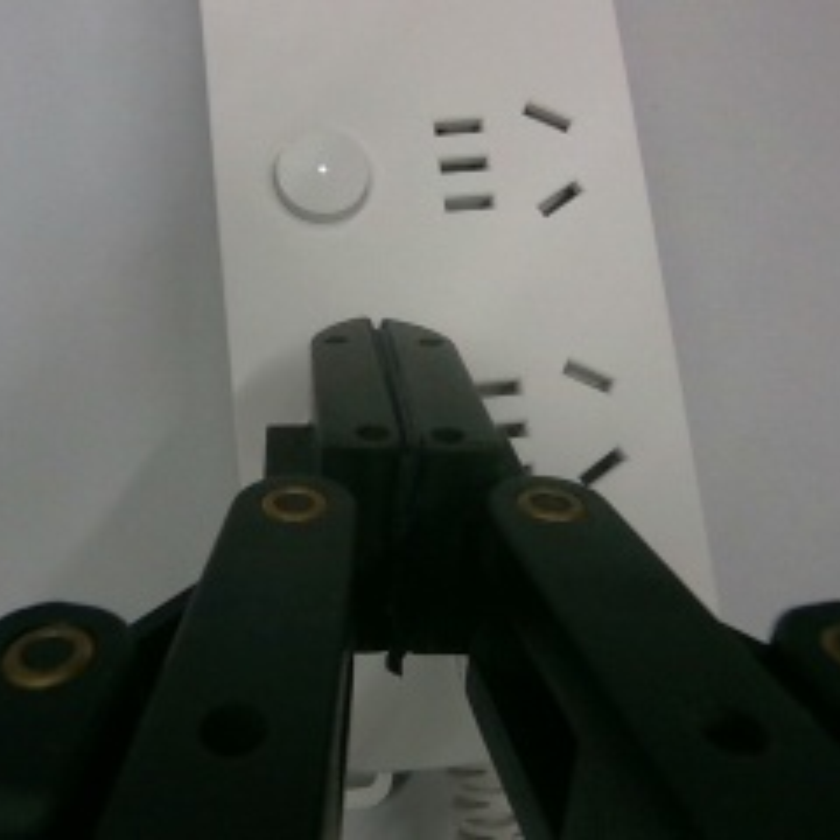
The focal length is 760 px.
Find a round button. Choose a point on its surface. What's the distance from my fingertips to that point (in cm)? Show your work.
Where the fingertips would meet: pixel (390, 433), depth ≈ 11.2 cm
Round button: pixel (323, 173), depth ≈ 11.7 cm
Forward = object depth - fingertip depth = 11.7 - 11.2 = 0.5 cm
Right of the fingertips ≈ -1.0 cm
Down from the fingertips ≈ -4.0 cm
Straight-line distance = √(forward² + right² + down²) = √(0.5² + (-1.0)² + (-4.0)²) = 4.2 cm
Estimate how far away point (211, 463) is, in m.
0.14
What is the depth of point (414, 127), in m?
0.12
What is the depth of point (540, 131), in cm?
12.0
